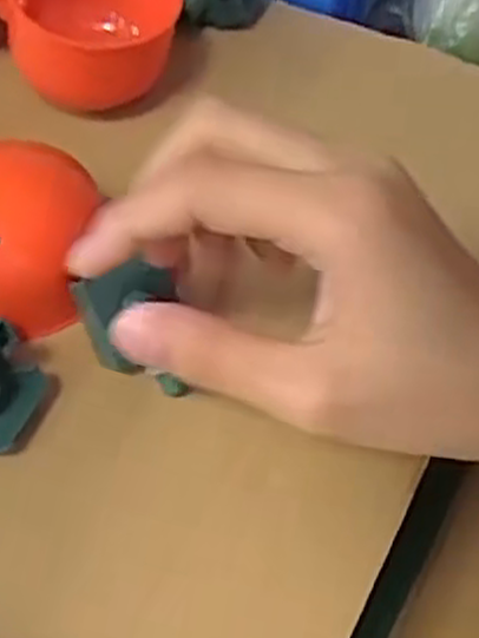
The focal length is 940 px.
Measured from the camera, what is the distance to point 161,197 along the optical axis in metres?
0.23

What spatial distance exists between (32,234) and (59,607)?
0.391 feet

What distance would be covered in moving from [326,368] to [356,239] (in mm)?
31

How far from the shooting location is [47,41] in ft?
1.11

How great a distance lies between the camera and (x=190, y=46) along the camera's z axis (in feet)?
1.34

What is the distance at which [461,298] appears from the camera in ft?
0.79

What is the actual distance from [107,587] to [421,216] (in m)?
0.12

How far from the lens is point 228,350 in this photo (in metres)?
0.24

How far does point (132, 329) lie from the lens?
24.3cm

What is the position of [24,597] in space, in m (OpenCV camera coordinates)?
(-0.058, 0.074, 0.240)

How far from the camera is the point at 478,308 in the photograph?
24.4cm

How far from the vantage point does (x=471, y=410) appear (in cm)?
24.2

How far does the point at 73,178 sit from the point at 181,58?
12.5 centimetres

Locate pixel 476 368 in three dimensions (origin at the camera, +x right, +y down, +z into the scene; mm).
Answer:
(58, 13, 242)

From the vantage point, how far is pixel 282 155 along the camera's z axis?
9.57 inches

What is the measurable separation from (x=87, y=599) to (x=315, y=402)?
0.263ft

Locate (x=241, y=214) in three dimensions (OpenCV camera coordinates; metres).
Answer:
(0.000, -0.024, 0.228)

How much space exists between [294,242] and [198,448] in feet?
0.23
